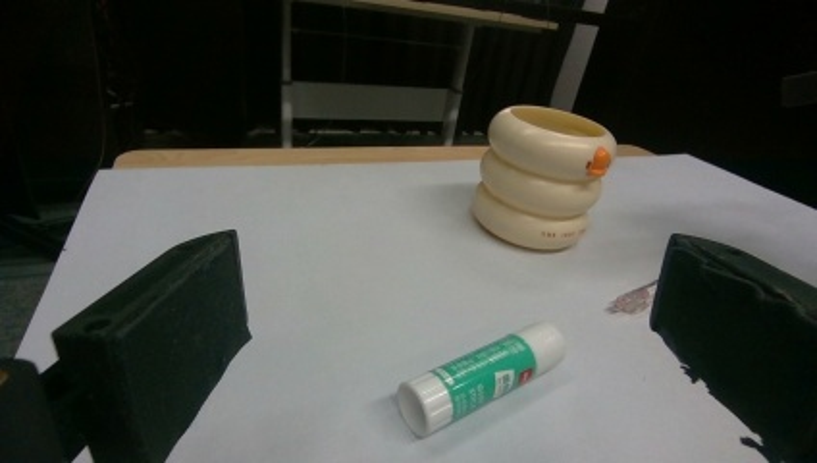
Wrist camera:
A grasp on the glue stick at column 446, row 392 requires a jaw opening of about 2.3 centimetres.
